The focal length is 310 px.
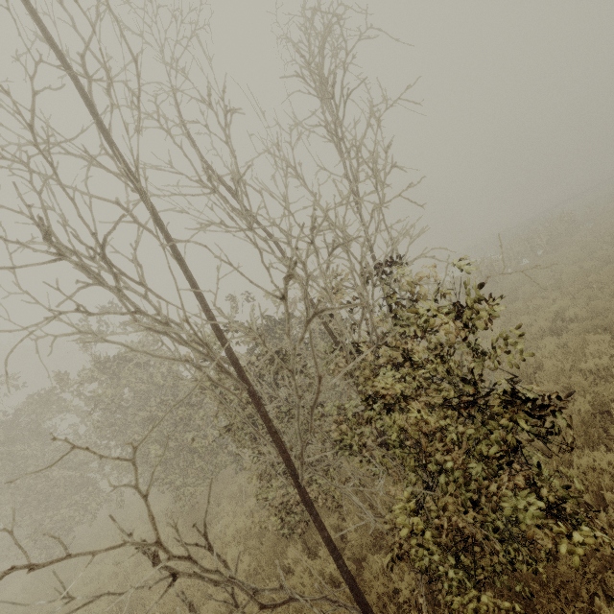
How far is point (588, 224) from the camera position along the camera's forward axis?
2312 centimetres

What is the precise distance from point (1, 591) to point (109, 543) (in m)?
6.02

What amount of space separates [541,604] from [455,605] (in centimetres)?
113

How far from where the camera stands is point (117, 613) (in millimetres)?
7023

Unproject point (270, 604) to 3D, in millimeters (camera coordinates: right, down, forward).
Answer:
(-338, 2729, 2812)

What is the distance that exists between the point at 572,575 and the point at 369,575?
8.32ft

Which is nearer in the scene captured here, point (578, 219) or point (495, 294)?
point (495, 294)

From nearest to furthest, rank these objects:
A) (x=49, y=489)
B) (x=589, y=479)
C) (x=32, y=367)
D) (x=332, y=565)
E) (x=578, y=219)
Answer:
(x=589, y=479), (x=332, y=565), (x=49, y=489), (x=578, y=219), (x=32, y=367)

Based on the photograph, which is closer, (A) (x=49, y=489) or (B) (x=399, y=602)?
(B) (x=399, y=602)

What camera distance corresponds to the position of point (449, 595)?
10.3 feet

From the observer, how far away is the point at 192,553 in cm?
734

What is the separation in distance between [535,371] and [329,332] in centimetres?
610

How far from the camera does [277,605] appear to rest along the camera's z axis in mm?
2865

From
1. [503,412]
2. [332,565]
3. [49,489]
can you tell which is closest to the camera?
[503,412]

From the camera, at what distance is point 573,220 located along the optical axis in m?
21.3

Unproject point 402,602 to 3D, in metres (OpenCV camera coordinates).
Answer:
(1.35, 4.20, 4.35)

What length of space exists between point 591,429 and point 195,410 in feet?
30.1

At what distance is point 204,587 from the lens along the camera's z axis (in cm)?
653

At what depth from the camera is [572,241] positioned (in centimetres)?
1805

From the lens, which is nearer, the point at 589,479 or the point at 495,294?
the point at 589,479

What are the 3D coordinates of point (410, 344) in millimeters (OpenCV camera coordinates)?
(1134, 417, 3375)
